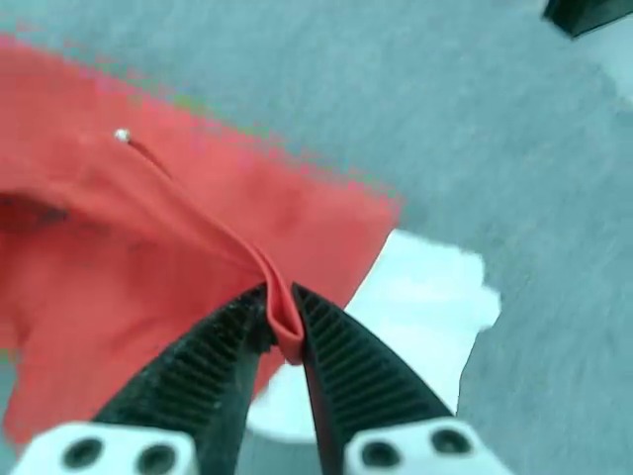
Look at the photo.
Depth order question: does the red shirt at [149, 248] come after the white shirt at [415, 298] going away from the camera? no
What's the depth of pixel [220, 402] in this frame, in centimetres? 8.7 cm
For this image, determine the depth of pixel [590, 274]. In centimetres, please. 37.0 cm
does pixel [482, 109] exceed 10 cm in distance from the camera yes
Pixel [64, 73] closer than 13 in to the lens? yes
